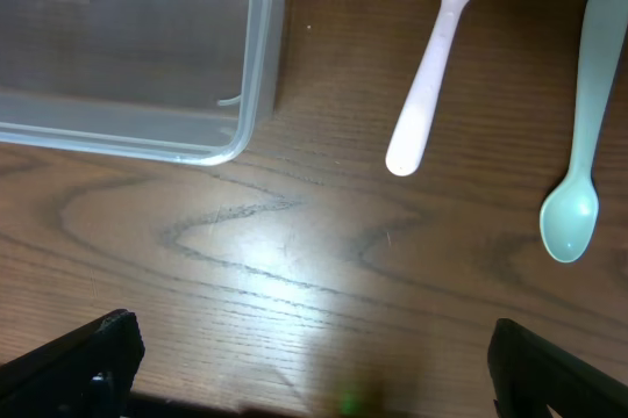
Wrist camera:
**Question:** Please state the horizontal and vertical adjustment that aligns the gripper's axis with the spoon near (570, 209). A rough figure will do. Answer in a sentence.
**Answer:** It's 16 cm right and 3 cm down in the gripper's frame.

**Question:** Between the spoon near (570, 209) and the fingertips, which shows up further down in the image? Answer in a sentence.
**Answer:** In the image, the fingertips appear further down.

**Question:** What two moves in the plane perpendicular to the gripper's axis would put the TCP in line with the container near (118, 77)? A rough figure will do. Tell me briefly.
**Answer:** Move the gripper 13 cm left and 5 cm up.

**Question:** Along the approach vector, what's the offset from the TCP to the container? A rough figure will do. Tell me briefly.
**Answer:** The container: 19 cm.

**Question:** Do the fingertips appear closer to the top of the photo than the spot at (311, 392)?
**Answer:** Yes.

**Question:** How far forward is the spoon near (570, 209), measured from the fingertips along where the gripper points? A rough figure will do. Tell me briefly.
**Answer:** That'd be 14 cm.

